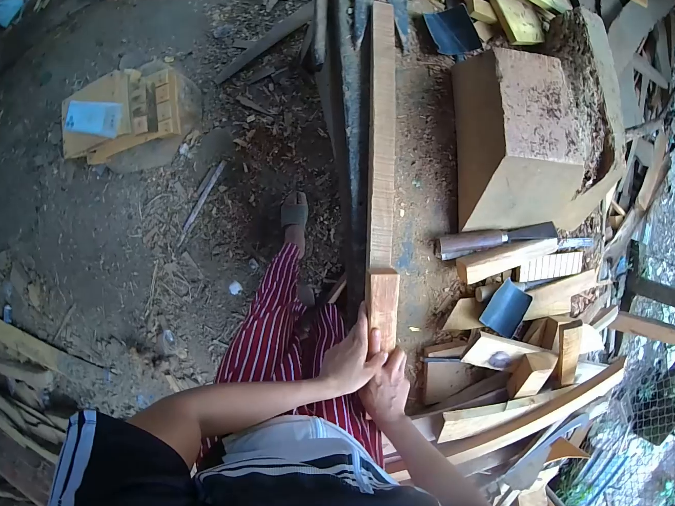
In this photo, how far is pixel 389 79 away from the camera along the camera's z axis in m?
0.450

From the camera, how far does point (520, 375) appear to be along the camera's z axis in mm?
503

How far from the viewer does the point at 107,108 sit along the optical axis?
587 mm

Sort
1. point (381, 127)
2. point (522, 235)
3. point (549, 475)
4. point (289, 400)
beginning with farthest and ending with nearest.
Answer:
1. point (549, 475)
2. point (522, 235)
3. point (381, 127)
4. point (289, 400)

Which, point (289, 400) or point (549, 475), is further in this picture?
point (549, 475)

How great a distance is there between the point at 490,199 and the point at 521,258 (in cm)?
15.5

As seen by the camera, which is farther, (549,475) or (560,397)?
(549,475)

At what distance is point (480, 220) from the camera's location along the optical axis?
0.508m

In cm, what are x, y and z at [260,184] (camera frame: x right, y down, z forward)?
(-28.0, -24.7, 109.8)

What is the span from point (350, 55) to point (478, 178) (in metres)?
0.302

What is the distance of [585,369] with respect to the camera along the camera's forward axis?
1.758 feet

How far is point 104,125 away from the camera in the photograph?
60.5cm

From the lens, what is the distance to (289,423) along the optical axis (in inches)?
14.29

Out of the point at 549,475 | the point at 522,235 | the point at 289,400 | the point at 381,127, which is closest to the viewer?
the point at 289,400

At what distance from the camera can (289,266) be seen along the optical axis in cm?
90.1

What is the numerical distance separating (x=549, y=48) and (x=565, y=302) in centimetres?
55.6

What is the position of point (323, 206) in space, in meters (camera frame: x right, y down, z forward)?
(-0.049, -0.167, 1.128)

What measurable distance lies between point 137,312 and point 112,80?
0.939 meters

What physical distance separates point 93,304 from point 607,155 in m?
1.809

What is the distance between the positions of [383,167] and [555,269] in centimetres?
44.4

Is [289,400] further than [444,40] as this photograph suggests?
No

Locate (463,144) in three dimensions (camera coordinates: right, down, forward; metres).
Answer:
(0.215, -0.189, 0.489)

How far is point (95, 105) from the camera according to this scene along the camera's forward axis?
0.569m
